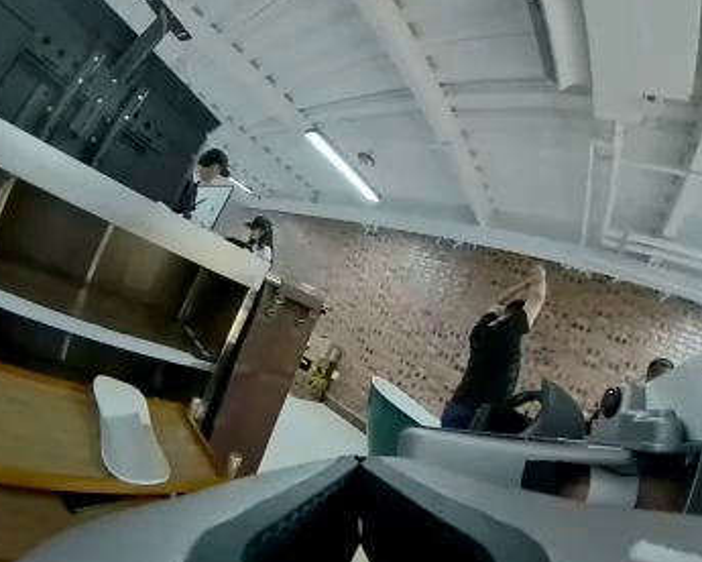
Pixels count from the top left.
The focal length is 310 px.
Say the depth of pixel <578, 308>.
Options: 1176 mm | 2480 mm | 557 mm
2480 mm
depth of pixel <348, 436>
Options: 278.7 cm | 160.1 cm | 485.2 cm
278.7 cm
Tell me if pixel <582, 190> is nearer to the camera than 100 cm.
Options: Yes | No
No
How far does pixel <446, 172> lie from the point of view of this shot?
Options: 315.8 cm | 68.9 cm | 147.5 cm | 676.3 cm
315.8 cm
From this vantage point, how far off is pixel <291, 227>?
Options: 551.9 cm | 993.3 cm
551.9 cm
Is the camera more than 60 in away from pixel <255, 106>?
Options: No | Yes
Yes
